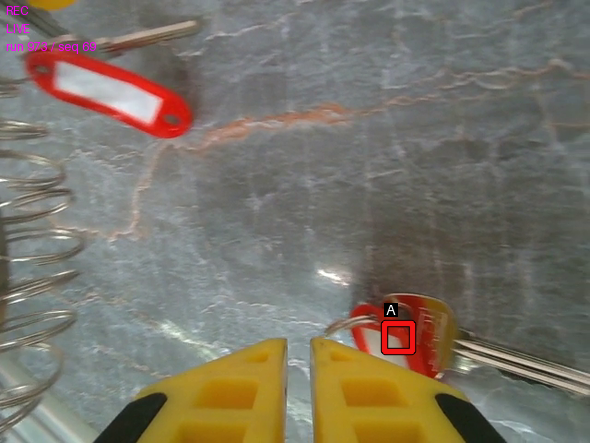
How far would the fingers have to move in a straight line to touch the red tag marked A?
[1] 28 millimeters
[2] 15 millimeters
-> [1]
